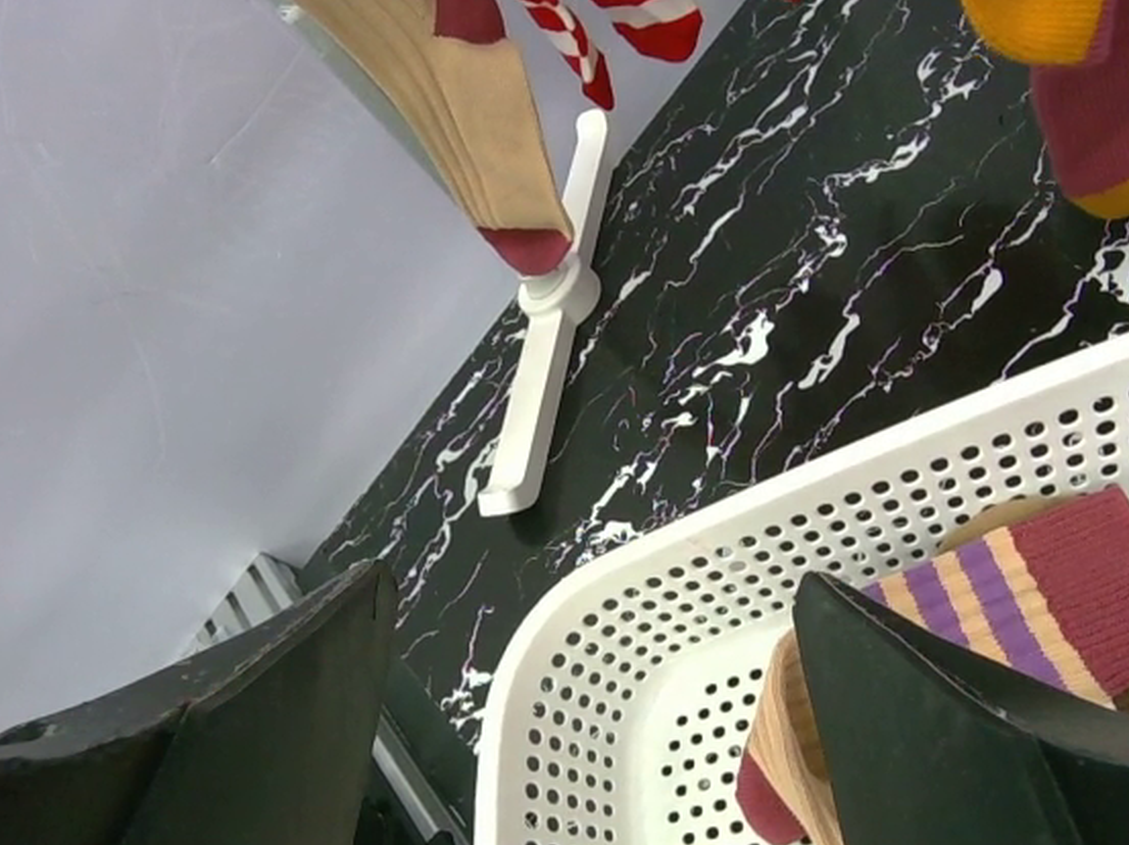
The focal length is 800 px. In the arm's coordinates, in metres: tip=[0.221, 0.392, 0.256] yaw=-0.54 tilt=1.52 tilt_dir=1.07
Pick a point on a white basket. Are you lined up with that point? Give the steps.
White basket: pixel (629, 684)
Going straight down, the gripper lands at: (934, 837)
Offset right in the image ≈ -0.119 m
Offset up in the image ≈ 0.082 m
Image right, in the arm's axes = (cos(yaw), sin(yaw)) = (cos(-0.54), sin(-0.54)) = (0.858, -0.514)
Image up, in the arm's axes = (-sin(yaw), cos(yaw)) = (0.514, 0.858)
Move = offset right × image right + offset up × image up = -0.119 × (0.858, -0.514) + 0.082 × (0.514, 0.858) = (-0.060, 0.132) m
New position = tip + move = (0.221, 0.392) + (-0.060, 0.132) = (0.161, 0.524) m
Distance to move = √((-0.060)² + 0.132²) = 0.145 m
Lined up (within 0.02 m)? 0.145 ≥ 0.02, so no
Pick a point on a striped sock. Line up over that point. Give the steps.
Striped sock: pixel (1078, 592)
Going straight down, the gripper lands at: (934, 837)
Offset right in the image ≈ 0.079 m
Offset up in the image ≈ 0.061 m
Image right, in the arm's axes = (cos(yaw), sin(yaw)) = (cos(-0.54), sin(-0.54)) = (0.858, -0.514)
Image up, in the arm's axes = (-sin(yaw), cos(yaw)) = (0.514, 0.858)
Move = offset right × image right + offset up × image up = 0.079 × (0.858, -0.514) + 0.061 × (0.514, 0.858) = (0.099, 0.012) m
New position = tip + move = (0.221, 0.392) + (0.099, 0.012) = (0.320, 0.404) m
Distance to move = √(0.099² + 0.012²) = 0.100 m
Already lined up (within 0.02 m)? 0.100 ≥ 0.02, so no
